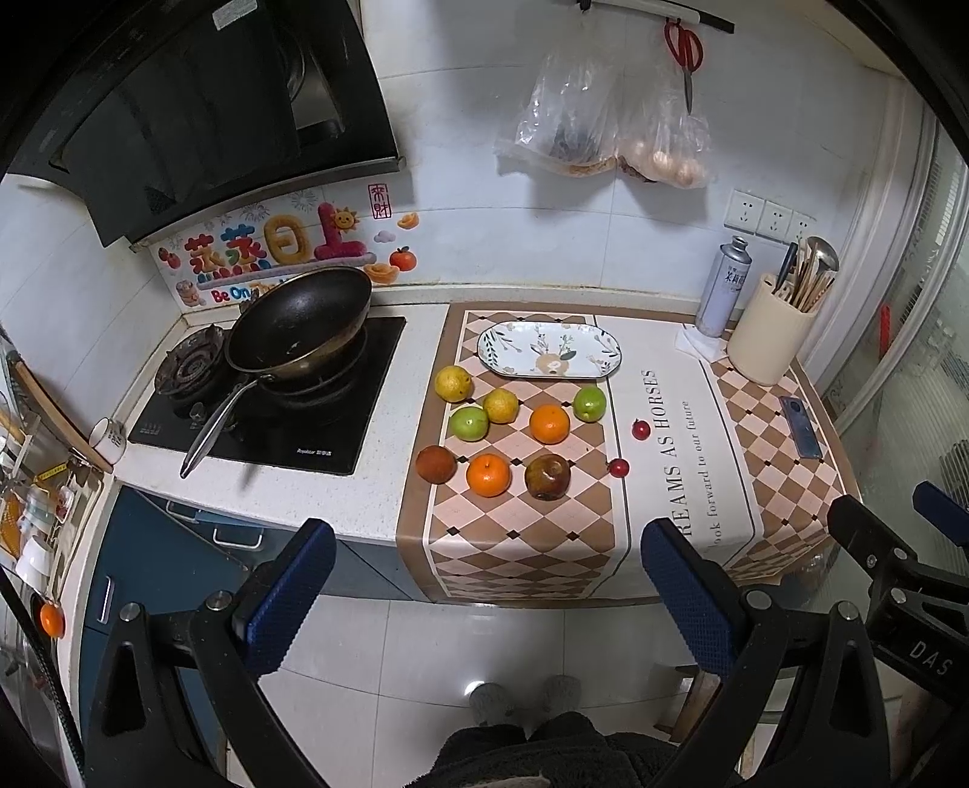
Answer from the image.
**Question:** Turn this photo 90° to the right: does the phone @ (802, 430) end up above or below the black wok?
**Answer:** Below.

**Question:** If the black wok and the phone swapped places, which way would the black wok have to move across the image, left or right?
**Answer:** Right.

